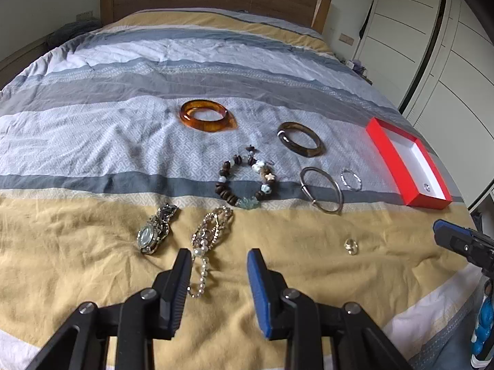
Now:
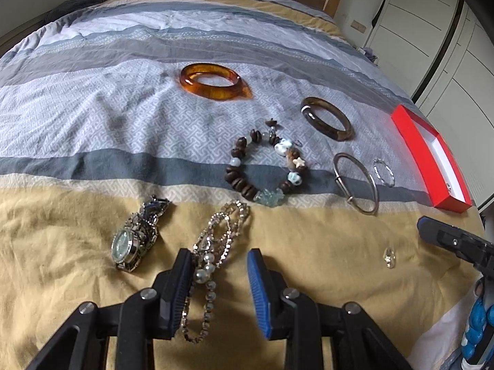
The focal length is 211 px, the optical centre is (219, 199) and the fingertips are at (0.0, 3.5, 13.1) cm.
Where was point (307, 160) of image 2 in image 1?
[277, 175]
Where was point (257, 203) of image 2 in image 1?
[237, 207]
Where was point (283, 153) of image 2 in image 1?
[258, 171]
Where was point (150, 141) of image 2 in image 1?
[161, 166]
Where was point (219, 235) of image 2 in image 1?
[210, 228]
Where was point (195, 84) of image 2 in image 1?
[192, 120]
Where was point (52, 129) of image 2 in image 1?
[82, 155]
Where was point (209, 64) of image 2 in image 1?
[202, 100]
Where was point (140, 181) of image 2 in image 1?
[156, 193]
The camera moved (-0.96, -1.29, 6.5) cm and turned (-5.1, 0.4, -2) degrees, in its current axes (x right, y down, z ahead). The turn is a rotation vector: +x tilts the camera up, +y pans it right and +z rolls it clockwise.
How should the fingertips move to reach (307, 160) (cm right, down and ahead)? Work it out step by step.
Same point in image 1: (277, 175)
Lens distortion: too large to triangulate
Estimated depth ≈ 17.3 cm
Right of the camera ≈ 7.8 cm
Down from the camera ≈ -3.4 cm
Offset = (right, down, depth) - fingertips = (7.8, -3.4, 17.3) - (0.0, 3.5, 13.1) = (7.8, -6.9, 4.2) cm
Between the fingers? no
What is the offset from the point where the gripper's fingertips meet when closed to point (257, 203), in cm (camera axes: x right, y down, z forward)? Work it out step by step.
Same point in image 1: (237, 207)
Lens distortion: small
Without the rotation = (237, 207) rotated by (5.1, -0.4, 2) degrees = (236, 189)
Disparity in x = 236 - 257 = -21 px
Pixels from centre = 236 - 219 = 17 px
Depth = (focal length × move right - pixels from centre × move ahead) / disparity = (211 × (-0.96) - 17 × 6.5) / (-21) = (-202.56 - 110.5) / (-21) = -313.06 / (-21) = 14.9 cm
Right of the camera = (x - centre x) × depth / focal length = (257 - 219) × 14.9 / 211 = 2.7 cm
Down from the camera = (y - centre y) × depth / focal length = (203 - 199) × 14.9 / 211 = 0.3 cm
Offset = (right, down, depth) - fingertips = (2.7, 0.3, 14.9) - (0.0, 3.5, 13.1) = (2.7, -3.2, 1.8) cm
Between the fingers? no
